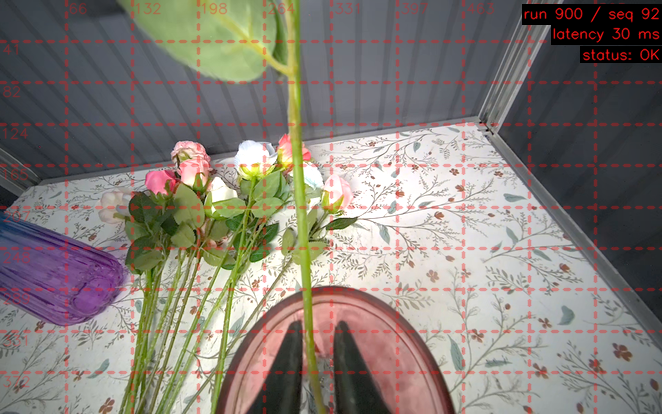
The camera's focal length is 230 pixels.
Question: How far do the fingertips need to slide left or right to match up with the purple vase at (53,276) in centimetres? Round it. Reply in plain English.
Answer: The left/right displacement of the purple vase at (53,276) relative to the tool tip is 34 centimeters to the left.

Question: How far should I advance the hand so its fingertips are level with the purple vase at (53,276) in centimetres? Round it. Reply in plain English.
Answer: The along-axis distance from the fingertips to the purple vase at (53,276) works out to 17 centimeters.

